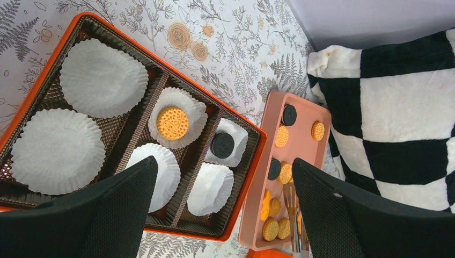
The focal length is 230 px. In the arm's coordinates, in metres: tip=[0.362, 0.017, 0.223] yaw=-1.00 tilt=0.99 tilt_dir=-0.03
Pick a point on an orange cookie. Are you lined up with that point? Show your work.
Orange cookie: pixel (173, 123)
Where the gripper would land if lowered straight down: (134, 134)
Gap right in the picture ≈ 0.064 m
Gap up in the picture ≈ 0.009 m
Picture right, in the arm's axes = (cos(yaw), sin(yaw)) = (cos(-1.00), sin(-1.00)) = (0.540, -0.841)
Picture up, in the arm's axes = (-sin(yaw), cos(yaw)) = (0.841, 0.540)
Move = gap right · picture right + gap up · picture up = 0.064 · (0.540, -0.841) + 0.009 · (0.841, 0.540) = (0.042, -0.049) m
Goal = tip + move = (0.362, 0.017) + (0.042, -0.049) = (0.404, -0.032) m
Length of the move = √(0.042² + (-0.049)²) = 0.065 m
Lined up (within 0.02 m)? 0.065 ≥ 0.02, so no
